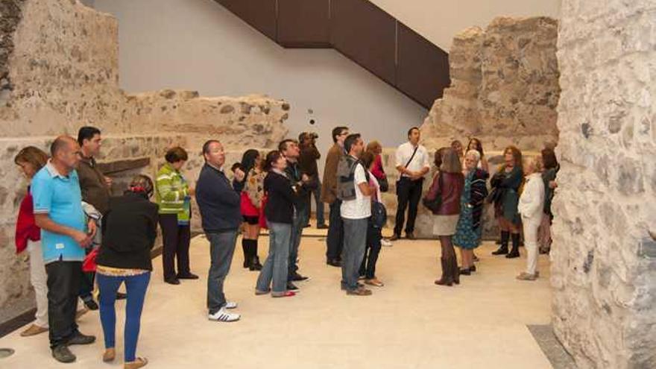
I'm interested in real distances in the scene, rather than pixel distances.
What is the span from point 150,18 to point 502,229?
27.1 ft

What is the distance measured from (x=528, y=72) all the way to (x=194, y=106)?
17.0 feet

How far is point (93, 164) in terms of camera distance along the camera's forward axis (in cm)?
566

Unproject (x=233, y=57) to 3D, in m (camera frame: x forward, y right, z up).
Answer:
(12.61, -1.86, 2.50)

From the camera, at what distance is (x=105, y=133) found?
8.69 meters

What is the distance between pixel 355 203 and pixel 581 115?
2300 millimetres

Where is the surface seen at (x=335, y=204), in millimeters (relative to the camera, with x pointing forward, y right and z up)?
(7320, 90, -231)

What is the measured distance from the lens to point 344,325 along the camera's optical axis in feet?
17.5

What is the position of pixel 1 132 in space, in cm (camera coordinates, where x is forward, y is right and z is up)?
(640, -327, 52)

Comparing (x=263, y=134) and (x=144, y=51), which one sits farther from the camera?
(x=144, y=51)

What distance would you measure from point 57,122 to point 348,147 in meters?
3.48

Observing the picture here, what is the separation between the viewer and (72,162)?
14.6ft

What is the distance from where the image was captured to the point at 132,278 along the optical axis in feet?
14.0

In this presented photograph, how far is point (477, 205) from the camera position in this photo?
686cm

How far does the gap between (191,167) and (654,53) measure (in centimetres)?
728

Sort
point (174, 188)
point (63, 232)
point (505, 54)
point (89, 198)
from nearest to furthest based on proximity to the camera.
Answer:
1. point (63, 232)
2. point (89, 198)
3. point (174, 188)
4. point (505, 54)

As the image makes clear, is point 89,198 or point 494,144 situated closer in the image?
point 89,198

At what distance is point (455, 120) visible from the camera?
10.1 metres

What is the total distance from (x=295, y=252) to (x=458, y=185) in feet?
6.01

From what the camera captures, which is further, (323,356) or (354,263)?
(354,263)

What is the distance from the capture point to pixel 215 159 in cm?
535

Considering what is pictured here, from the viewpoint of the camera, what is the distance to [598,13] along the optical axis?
410 centimetres

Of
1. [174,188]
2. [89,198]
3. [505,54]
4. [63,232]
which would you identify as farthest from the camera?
[505,54]
